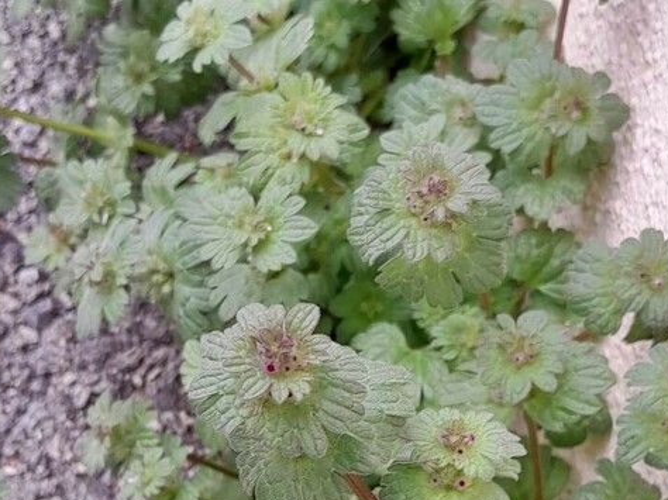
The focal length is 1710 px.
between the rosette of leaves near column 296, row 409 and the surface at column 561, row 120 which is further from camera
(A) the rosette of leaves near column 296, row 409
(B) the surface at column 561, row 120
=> B
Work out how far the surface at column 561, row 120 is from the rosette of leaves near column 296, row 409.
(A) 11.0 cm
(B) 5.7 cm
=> A
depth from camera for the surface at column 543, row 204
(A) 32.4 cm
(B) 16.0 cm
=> A
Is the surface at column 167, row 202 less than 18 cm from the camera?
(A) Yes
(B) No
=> B
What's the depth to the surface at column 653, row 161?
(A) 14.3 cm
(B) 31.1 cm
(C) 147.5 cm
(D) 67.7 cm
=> B
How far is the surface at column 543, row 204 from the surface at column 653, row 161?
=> 2.3 cm
